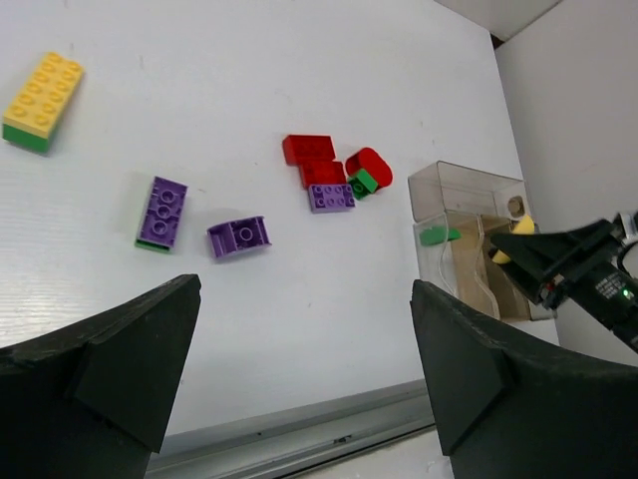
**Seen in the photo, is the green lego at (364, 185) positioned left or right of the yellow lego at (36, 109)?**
Right.

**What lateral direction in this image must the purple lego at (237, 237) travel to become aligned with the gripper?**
Right.

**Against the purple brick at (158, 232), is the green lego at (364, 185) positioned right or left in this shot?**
Right.

